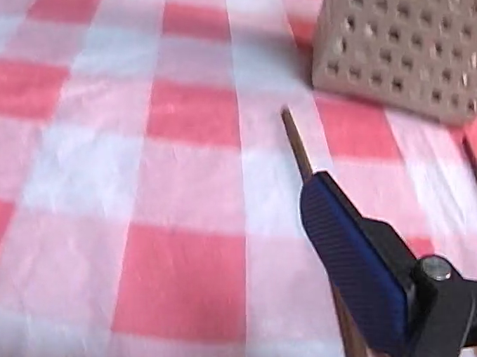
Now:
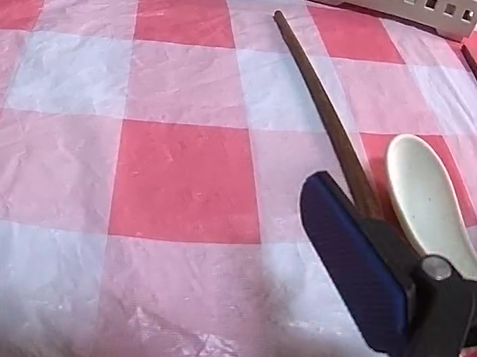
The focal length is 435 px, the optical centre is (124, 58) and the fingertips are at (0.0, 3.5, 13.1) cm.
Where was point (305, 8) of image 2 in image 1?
[313, 102]
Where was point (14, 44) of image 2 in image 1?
[31, 136]
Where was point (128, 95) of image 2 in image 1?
[136, 197]
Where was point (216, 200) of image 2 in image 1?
[210, 303]
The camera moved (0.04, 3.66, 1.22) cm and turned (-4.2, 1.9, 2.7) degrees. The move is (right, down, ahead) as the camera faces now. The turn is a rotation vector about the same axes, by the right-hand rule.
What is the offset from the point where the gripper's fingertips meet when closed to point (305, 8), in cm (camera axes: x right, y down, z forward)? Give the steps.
Same point in image 1: (313, 102)
Lens distortion: too large to triangulate
Depth ≈ 27.0 cm
Right of the camera ≈ 12.1 cm
Down from the camera ≈ -3.3 cm
From the fingertips = (right, down, depth) - fingertips = (12.1, -3.3, 27.0) - (0.0, 3.5, 13.1) = (12.1, -6.8, 13.9) cm
Would closing now pinch that exact spot? no
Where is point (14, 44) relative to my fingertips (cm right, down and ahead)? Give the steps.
Same point in image 1: (31, 136)
Lens distortion: small
Without the rotation = (31, 136) rotated by (4.2, -1.9, -2.7) degrees = (20, 109)
Parallax in y = 109 - 44 = 65 px
Pixels from centre = 109 - 58 = 51 px
Depth = (focal length · move down - pixels from centre · move ahead) / parallax = (435 · 3.66 - 51 · 1.22) / 65 = (1592.1 - 62.22) / 65 = 1529.88 / 65 = 23.5 cm
Right of the camera ≈ -6.1 cm
Down from the camera ≈ -0.8 cm
From the fingertips = (right, down, depth) - fingertips = (-6.1, -0.8, 23.5) - (0.0, 3.5, 13.1) = (-6.1, -4.3, 10.4) cm
Would closing now pinch that exact spot? no
